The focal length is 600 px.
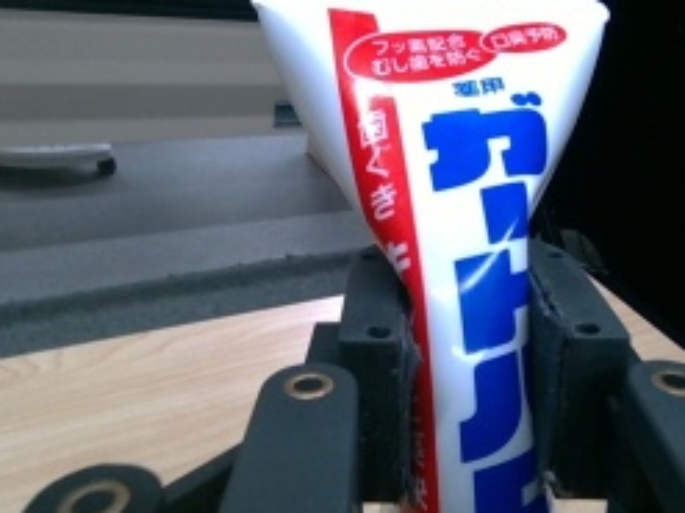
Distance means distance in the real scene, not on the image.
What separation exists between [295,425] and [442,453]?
1.16 inches

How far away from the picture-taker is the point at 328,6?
0.091m

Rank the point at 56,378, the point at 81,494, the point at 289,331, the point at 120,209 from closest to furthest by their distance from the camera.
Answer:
the point at 81,494, the point at 56,378, the point at 289,331, the point at 120,209

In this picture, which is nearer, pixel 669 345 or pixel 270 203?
pixel 669 345

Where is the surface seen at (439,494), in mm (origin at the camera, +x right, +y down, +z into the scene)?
(14, 34, 85)

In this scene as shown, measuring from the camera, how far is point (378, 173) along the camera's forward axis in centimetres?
8.7

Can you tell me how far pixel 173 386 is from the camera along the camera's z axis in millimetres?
415

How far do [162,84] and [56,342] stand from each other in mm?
564

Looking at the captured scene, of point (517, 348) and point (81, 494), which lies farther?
point (517, 348)

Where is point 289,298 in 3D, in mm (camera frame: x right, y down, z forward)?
(-121, 98, 1440)

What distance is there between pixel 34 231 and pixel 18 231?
0.118 ft

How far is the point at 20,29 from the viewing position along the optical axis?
1126mm

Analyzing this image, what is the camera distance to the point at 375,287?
9.1 centimetres

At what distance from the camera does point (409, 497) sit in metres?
0.086

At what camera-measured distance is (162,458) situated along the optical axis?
36.8cm

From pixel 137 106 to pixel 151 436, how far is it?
1053 mm

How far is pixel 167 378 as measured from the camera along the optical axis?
42.0 cm

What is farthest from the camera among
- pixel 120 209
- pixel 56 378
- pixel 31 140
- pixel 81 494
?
pixel 120 209

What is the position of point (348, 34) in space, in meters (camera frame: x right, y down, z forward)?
(0.001, -0.033, 0.090)

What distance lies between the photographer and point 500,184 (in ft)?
0.287

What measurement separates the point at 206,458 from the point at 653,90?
3.115 feet

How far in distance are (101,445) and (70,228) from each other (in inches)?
51.89
